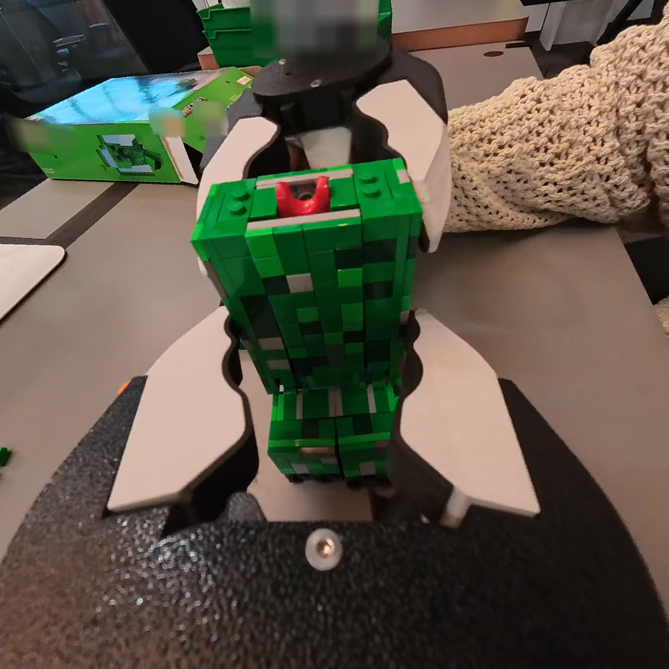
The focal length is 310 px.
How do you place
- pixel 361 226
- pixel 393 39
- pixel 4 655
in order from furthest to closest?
1. pixel 393 39
2. pixel 361 226
3. pixel 4 655

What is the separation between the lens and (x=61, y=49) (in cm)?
239.9

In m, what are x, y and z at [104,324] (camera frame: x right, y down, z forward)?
(-0.209, -0.009, 0.272)

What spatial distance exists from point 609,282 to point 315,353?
252mm

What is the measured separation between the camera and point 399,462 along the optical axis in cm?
7.4

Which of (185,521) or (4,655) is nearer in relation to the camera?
(4,655)

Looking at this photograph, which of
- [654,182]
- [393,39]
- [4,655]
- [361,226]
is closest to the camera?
[4,655]

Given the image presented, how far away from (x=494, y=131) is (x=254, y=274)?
9.71 inches

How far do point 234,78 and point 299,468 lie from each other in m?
0.566

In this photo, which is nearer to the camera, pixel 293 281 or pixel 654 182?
pixel 293 281

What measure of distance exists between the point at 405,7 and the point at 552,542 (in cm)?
118.3

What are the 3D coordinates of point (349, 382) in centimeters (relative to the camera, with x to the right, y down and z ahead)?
(0.6, 2.3, 15.1)

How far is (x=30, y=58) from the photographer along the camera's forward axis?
229.5 cm

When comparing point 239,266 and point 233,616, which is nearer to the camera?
point 233,616

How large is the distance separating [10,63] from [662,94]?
12.659ft

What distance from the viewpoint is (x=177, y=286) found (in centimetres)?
29.4

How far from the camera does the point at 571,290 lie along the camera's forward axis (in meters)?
0.249

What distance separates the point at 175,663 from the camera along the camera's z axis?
38 millimetres

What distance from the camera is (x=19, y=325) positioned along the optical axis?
11.09 inches

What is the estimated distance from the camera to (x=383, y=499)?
0.172 metres

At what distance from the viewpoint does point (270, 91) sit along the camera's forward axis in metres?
0.152

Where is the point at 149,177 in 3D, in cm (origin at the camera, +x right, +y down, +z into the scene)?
(-26.2, -22.0, 42.4)

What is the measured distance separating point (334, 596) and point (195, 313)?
0.863 ft
